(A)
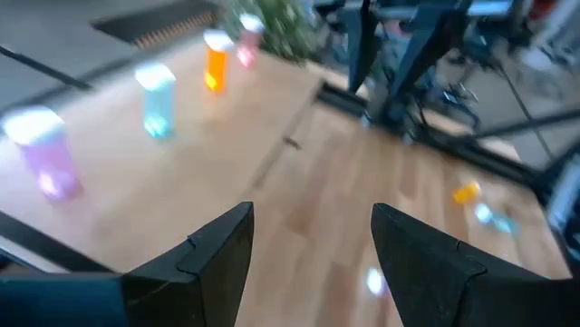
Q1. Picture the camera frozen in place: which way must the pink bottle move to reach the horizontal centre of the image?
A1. right

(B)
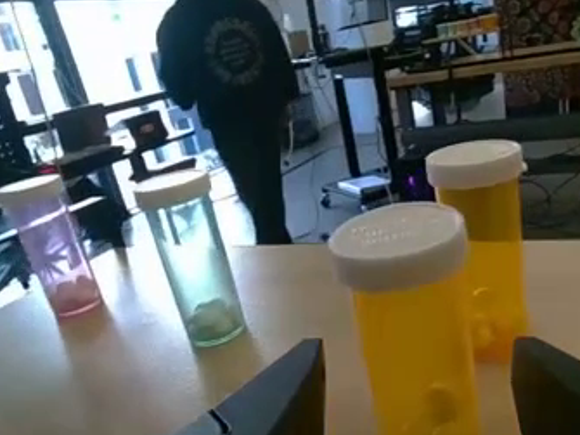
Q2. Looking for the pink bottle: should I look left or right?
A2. left

